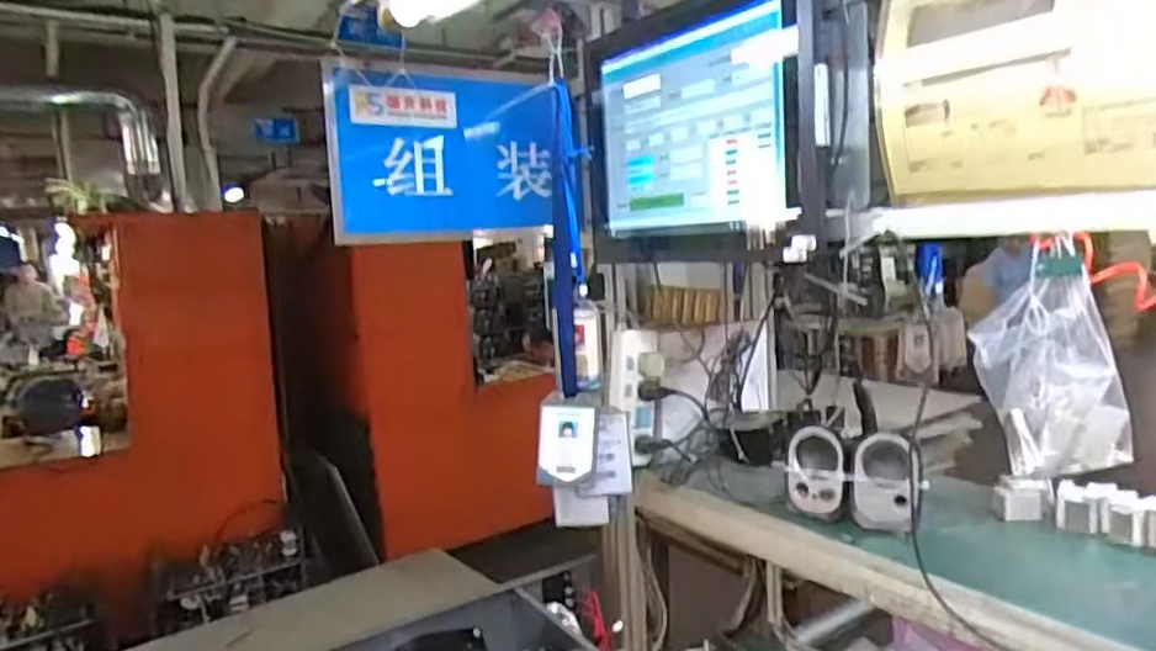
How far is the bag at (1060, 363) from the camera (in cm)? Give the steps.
Endpoints: (1031, 277), (1087, 472)
Real size ~ 26.5 cm
Size in the image = sqrt((1087 - 1031)**2 + (472 - 277)**2) = 203 px
Focal length ~ 740 px
Distance from the camera = focal length * real size / size in the image = 740 * 26.5 / 203 = 96.6 cm
